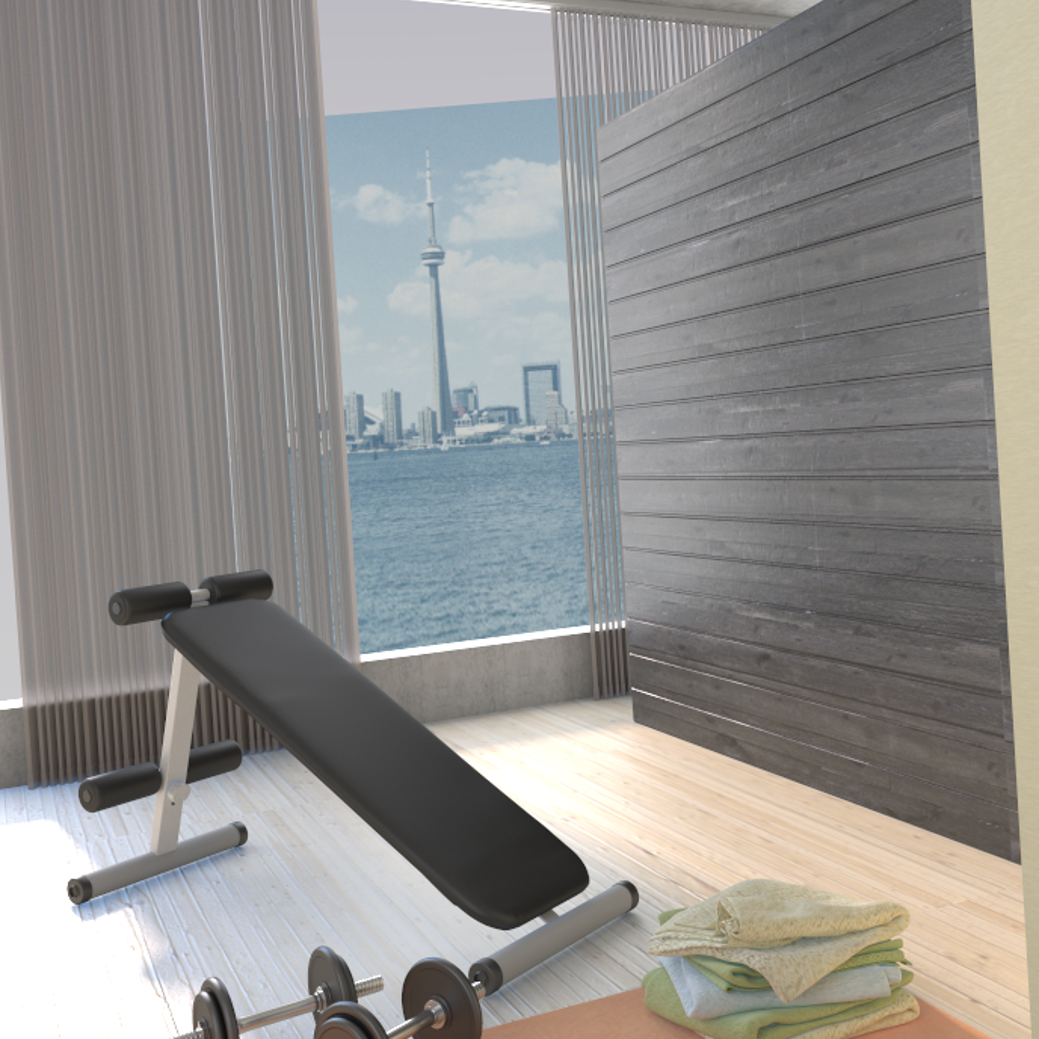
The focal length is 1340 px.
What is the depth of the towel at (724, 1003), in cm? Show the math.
Endpoints: (661, 965), (899, 976)
Physical size: about 42.6 cm
Size in the image = sqrt((899 - 661)^2 + (976 - 965)^2) = 238 px
Distance = focal length * physical size / size in the image = 1340 * 42.6 / 238 = 239.8 cm
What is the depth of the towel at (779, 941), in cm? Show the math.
Endpoints: (651, 951), (909, 917)
Physical size: about 46.8 cm
Size in the image = sqrt((909 - 651)^2 + (951 - 917)^2) = 260 px
Distance = focal length * physical size / size in the image = 1340 * 46.8 / 260 = 241.2 cm
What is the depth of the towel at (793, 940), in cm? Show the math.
Endpoints: (650, 950), (907, 914)
Physical size: about 46.2 cm
Size in the image = sqrt((907 - 650)^2 + (950 - 914)^2) = 260 px
Distance = focal length * physical size / size in the image = 1340 * 46.2 / 260 = 238.1 cm
